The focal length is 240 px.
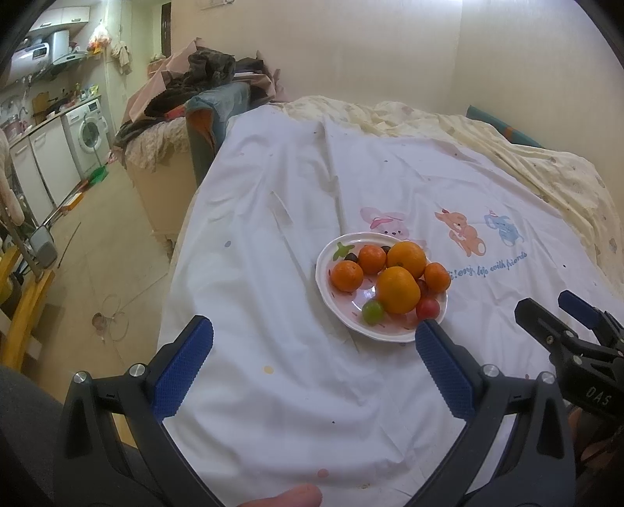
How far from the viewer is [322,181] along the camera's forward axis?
1.632 feet

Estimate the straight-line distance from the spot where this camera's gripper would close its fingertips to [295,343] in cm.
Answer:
14.1

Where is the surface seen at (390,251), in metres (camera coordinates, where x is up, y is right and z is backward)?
(-0.001, 0.113, -0.344)

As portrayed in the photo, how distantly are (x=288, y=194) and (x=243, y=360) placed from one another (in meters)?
0.32

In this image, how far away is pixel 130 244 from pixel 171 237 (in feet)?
1.18

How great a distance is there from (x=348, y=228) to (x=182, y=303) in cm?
28.3

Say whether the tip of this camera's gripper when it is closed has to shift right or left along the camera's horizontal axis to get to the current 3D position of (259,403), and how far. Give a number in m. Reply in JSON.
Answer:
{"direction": "left", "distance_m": 0.051}

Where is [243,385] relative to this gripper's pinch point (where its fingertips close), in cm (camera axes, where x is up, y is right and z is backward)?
(-9.6, -6.8, -6.9)

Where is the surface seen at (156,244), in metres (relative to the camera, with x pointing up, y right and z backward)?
(0.031, -0.770, -1.001)

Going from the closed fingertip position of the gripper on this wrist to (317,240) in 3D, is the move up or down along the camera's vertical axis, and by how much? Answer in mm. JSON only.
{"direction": "up", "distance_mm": 50}

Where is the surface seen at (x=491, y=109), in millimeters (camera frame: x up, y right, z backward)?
(970, 1218, -1087)

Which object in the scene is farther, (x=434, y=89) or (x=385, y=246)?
(x=434, y=89)

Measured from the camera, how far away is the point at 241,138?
1.608ft

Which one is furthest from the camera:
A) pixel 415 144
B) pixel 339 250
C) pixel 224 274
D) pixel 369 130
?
pixel 369 130

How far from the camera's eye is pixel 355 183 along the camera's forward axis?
523mm

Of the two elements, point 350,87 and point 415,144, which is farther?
point 350,87

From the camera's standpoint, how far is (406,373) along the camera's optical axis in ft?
0.80

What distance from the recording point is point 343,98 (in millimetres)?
1366

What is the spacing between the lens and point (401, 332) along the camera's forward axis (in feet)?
0.92

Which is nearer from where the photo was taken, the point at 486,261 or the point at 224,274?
the point at 224,274

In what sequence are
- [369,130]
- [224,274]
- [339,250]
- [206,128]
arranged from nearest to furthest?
[224,274] → [339,250] → [206,128] → [369,130]

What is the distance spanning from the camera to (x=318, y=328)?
0.892 ft

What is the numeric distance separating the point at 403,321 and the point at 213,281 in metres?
0.25

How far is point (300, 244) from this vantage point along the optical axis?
1.198 feet

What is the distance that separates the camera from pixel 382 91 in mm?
1355

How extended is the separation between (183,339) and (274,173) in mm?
467

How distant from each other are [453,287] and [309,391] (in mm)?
269
